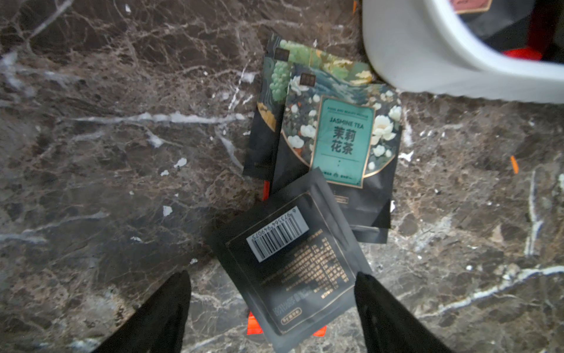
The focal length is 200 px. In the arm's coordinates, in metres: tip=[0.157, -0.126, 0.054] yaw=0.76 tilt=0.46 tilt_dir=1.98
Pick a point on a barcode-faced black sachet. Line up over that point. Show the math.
Barcode-faced black sachet: at (293, 259)
Spot straight below the gripper: (270, 259)
Gap right in the image ≈ 0.013 m
Gap up in the image ≈ -0.002 m
Image right, in the arm's axes = (cos(yaw), sin(yaw)) = (cos(0.76), sin(0.76)) = (0.725, 0.689)
Image up, in the arm's axes = (-sin(yaw), cos(yaw)) = (-0.689, 0.725)
Move = gap right * image right + gap up * image up = 0.013 * (0.725, 0.689) + (-0.002) * (-0.689, 0.725) = (0.011, 0.008) m
Goal = tip + move = (0.157, -0.126) + (0.011, 0.008) = (0.168, -0.118) m
Length of the move = sqrt(0.011^2 + 0.008^2) = 0.014 m
Lined up already (within 0.02 m)? 0.014 < 0.02, so yes
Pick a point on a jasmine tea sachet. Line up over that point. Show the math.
Jasmine tea sachet: at (341, 137)
Spot straight below the gripper: (270, 259)
Gap right in the image ≈ 0.046 m
Gap up in the image ≈ 0.068 m
Image right, in the arm's axes = (cos(yaw), sin(yaw)) = (cos(0.76), sin(0.76)) = (0.725, 0.689)
Image up, in the arm's axes = (-sin(yaw), cos(yaw)) = (-0.689, 0.725)
Move = gap right * image right + gap up * image up = 0.046 * (0.725, 0.689) + 0.068 * (-0.689, 0.725) = (-0.014, 0.081) m
Goal = tip + move = (0.157, -0.126) + (-0.014, 0.081) = (0.143, -0.045) m
Length of the move = sqrt((-0.014)^2 + 0.081^2) = 0.082 m
Lined up already (within 0.02 m)? 0.082 >= 0.02, so no
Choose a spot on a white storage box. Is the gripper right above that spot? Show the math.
White storage box: at (412, 61)
Spot straight below the gripper: (270, 259)
Gap right in the image ≈ 0.078 m
Gap up in the image ≈ 0.107 m
Image right, in the arm's axes = (cos(yaw), sin(yaw)) = (cos(0.76), sin(0.76)) = (0.725, 0.689)
Image up, in the arm's axes = (-sin(yaw), cos(yaw)) = (-0.689, 0.725)
Move = gap right * image right + gap up * image up = 0.078 * (0.725, 0.689) + 0.107 * (-0.689, 0.725) = (-0.017, 0.131) m
Goal = tip + move = (0.157, -0.126) + (-0.017, 0.131) = (0.140, 0.005) m
Length of the move = sqrt((-0.017)^2 + 0.131^2) = 0.132 m
Lined up (within 0.02 m)? 0.132 >= 0.02, so no
